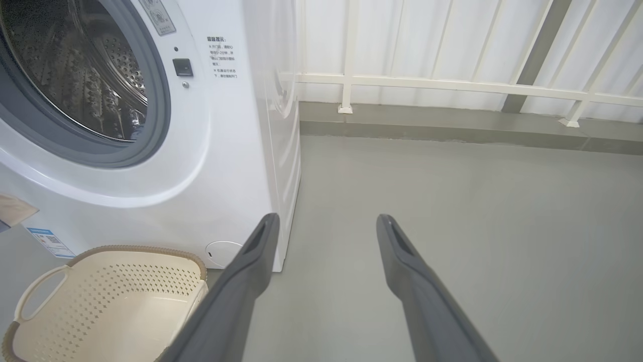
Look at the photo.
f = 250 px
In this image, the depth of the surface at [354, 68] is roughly 105 centimetres.
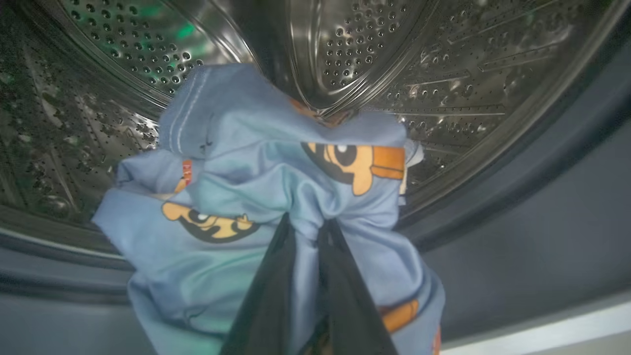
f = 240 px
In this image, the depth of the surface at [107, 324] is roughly 13 centimetres.
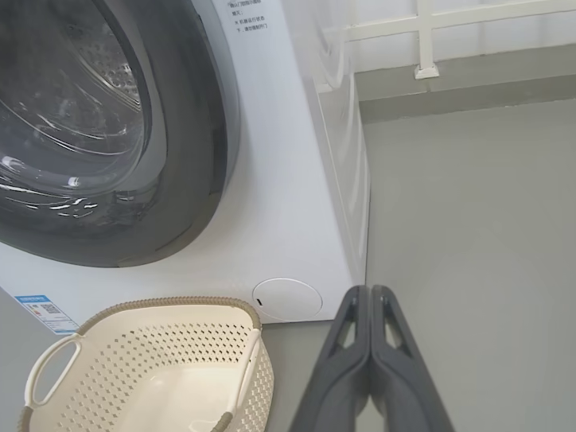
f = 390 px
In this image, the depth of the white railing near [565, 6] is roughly 88 centimetres.
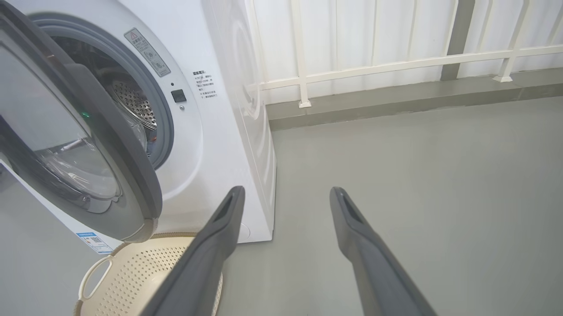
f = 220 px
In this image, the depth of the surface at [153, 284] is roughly 56 centimetres.
